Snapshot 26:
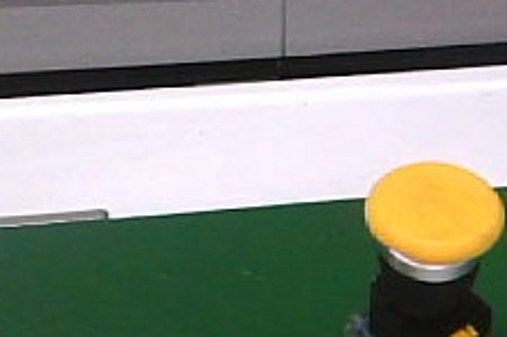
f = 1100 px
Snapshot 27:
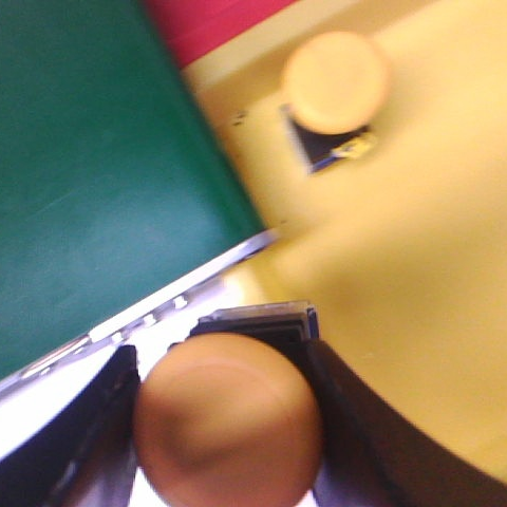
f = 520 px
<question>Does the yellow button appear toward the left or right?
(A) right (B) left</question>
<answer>A</answer>
